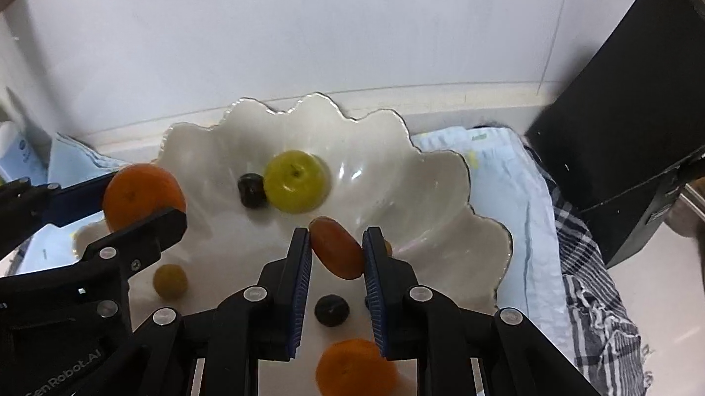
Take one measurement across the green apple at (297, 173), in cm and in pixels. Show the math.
Actual span: about 4.7 cm
Endpoints: (297, 150), (297, 214)
Span in the image = 214 - 150 = 64 px
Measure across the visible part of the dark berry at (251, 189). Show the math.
Actual span: about 3.0 cm
Endpoints: (248, 173), (255, 209)
Span in the image = sqrt((255 - 248)^2 + (209 - 173)^2) = 37 px
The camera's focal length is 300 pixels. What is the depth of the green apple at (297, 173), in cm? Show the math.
Distance = focal length * actual span / span in the image = 300 * 4.7 / 64 = 22.0 cm
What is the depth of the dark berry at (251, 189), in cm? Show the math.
Distance = focal length * actual span / span in the image = 300 * 3.0 / 37 = 24.3 cm
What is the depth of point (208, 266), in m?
0.21
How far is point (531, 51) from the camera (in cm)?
24.2
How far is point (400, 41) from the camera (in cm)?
23.5
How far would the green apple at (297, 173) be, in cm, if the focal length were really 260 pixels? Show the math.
Distance = focal length * actual span / span in the image = 260 * 4.7 / 64 = 19.1 cm
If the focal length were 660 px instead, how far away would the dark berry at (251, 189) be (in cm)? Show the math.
Distance = focal length * actual span / span in the image = 660 * 3.0 / 37 = 53.5 cm
